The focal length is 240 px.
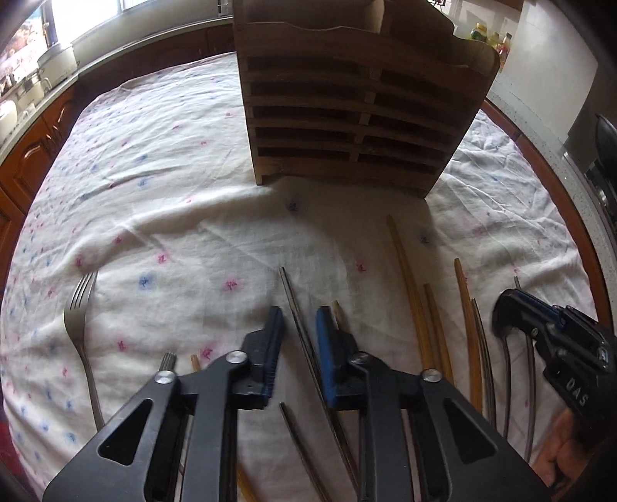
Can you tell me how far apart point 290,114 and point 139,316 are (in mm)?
150

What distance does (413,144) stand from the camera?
13.2 centimetres

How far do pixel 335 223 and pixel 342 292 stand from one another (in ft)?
0.156

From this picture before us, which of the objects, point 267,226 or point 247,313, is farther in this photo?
point 267,226

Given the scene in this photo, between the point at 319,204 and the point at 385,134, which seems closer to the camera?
the point at 385,134

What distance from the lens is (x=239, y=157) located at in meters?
0.183

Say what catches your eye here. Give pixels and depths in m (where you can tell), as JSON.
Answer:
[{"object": "fork", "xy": [79, 309]}, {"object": "thin dark chopstick", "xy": [295, 305], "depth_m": 0.129}, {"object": "slatted wooden rack", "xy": [347, 116], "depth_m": 0.120}]

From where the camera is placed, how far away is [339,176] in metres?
0.164

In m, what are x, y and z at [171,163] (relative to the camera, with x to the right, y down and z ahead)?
(-0.110, -0.079, 0.179)

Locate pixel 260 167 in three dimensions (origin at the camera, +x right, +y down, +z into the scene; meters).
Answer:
(-0.025, -0.060, 0.157)

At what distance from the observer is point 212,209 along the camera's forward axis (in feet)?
0.504

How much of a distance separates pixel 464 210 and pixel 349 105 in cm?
14.0

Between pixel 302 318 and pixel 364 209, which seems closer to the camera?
pixel 302 318

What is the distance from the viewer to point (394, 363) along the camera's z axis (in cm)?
11.5

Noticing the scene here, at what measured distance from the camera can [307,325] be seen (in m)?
0.124

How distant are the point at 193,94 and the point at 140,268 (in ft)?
0.846

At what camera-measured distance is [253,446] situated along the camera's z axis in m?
0.091

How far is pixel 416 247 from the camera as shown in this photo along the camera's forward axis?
0.151 metres
